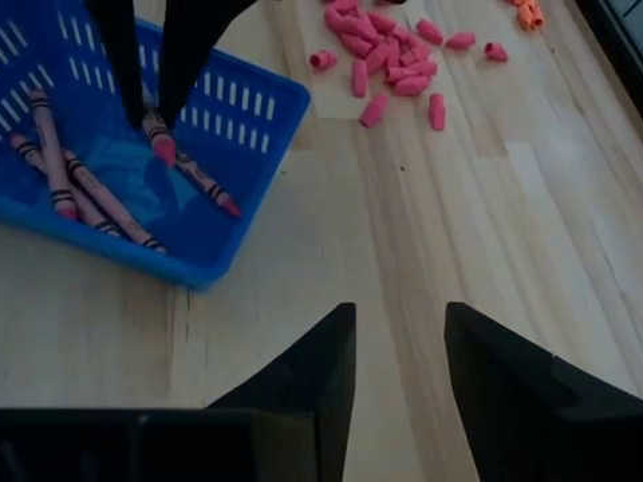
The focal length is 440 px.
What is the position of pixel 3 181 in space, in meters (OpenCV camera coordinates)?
(-0.156, -0.029, 0.230)

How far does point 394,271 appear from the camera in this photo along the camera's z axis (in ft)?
0.813

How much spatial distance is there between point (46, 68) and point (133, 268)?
0.121 m

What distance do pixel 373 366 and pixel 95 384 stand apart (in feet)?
0.415

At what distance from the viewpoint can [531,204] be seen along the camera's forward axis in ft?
0.948

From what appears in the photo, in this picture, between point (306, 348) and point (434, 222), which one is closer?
point (306, 348)

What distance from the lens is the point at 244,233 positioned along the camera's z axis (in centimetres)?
18.1

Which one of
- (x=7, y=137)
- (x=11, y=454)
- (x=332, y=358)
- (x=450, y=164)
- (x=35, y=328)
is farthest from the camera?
(x=450, y=164)

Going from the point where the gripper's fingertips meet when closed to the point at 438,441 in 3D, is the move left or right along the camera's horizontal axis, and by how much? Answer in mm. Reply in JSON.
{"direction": "right", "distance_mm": 37}

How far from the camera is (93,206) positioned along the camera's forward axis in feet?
0.735

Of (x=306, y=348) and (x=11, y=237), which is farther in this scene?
(x=11, y=237)

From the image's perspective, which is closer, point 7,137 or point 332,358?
point 332,358

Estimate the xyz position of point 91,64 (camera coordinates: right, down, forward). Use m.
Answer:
(-0.124, -0.095, 0.248)

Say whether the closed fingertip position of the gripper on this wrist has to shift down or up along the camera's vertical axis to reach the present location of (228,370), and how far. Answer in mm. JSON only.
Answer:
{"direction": "down", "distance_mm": 42}

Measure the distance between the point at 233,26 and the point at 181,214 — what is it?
15.8 cm

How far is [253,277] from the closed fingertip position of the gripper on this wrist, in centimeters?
13.6

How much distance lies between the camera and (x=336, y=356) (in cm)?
7.5

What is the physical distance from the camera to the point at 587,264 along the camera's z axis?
0.901 feet

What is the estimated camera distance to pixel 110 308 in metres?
0.213

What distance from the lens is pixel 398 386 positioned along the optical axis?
0.218 metres

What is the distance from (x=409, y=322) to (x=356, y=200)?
8.0 centimetres

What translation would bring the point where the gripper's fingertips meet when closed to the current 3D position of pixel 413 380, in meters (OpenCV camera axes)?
(0.027, 0.053, 0.114)

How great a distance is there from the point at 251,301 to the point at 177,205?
66mm

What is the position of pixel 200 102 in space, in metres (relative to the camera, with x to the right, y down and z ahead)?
(-0.065, -0.076, 0.245)

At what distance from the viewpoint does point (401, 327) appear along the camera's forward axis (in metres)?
0.233

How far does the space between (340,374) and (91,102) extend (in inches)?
9.74

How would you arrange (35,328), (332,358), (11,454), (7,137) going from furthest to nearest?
(7,137) → (35,328) → (332,358) → (11,454)
